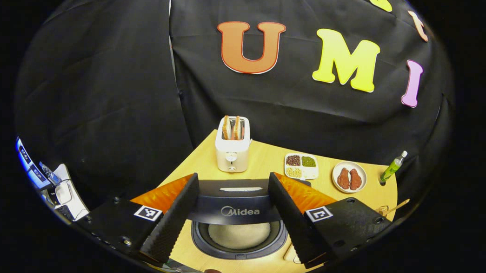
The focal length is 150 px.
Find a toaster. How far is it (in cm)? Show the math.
Position in the image: (233, 143)
Edges: (215, 142), (249, 146)
Span in pixels = √((249 - 215)² + (146 - 142)²) = 34 px
Actual span ≈ 11.8 cm
Depth = focal length · actual span / span in pixels = 150 · 11.8 / 34 = 52.1 cm
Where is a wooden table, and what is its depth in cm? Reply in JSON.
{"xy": [269, 158], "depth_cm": 61.8}
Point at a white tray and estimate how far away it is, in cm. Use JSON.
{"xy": [301, 165], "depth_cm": 56.0}
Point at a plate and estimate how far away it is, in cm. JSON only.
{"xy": [349, 177], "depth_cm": 46.6}
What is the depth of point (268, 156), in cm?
62.6
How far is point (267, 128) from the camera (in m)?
0.793
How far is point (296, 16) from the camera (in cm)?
46.8
